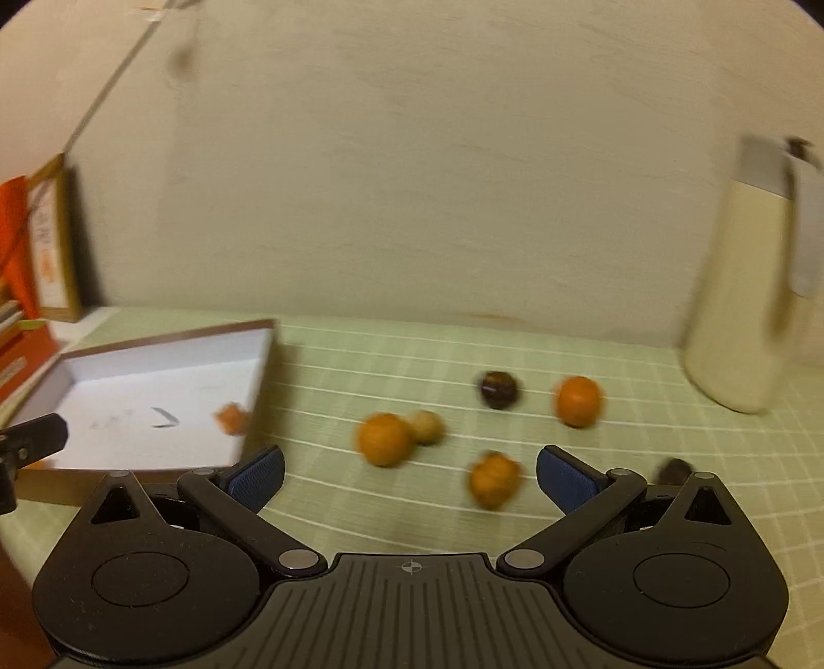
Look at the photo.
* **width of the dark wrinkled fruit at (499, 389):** 0.034 metres
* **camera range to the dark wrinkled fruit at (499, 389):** 0.320 metres
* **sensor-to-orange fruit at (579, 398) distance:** 0.285 metres
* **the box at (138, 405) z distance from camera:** 0.339 metres
